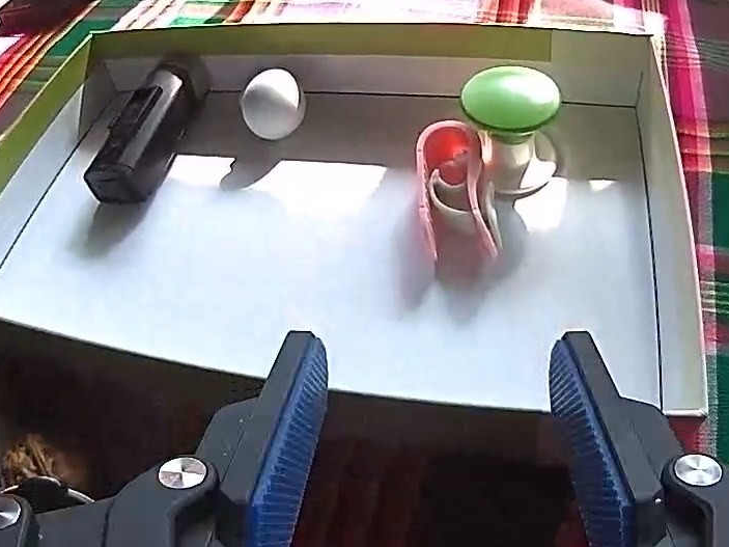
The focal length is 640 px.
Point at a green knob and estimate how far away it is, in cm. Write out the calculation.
Pixel: (508, 100)
Edges: (460, 101), (560, 101)
Apparent span = 560 - 460 = 100 px
Real span ≈ 3.3 cm
Distance from the camera = focal length × real span / apparent span = 640 × 3.3 / 100 = 21.1 cm
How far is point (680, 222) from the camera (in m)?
0.170
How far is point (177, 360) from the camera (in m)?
0.142
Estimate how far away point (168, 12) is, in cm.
33.3
